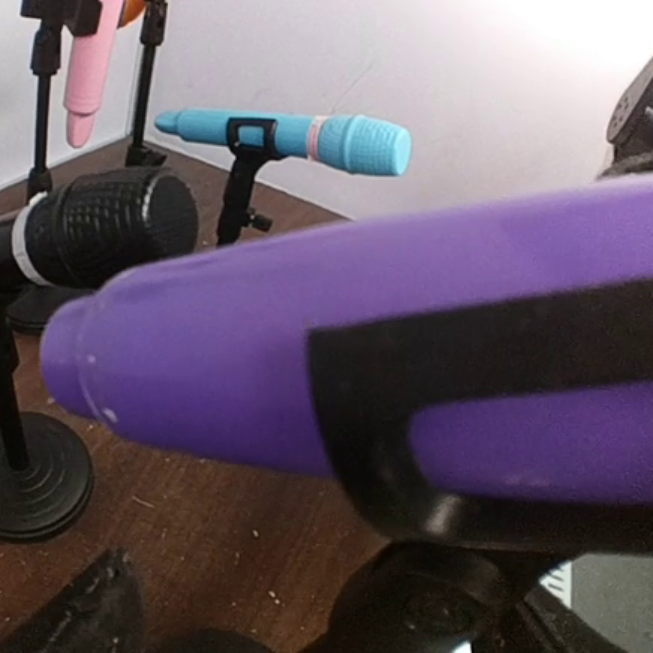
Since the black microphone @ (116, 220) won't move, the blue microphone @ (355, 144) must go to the left in the image to meet it.
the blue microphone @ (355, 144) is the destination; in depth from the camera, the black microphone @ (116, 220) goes farther
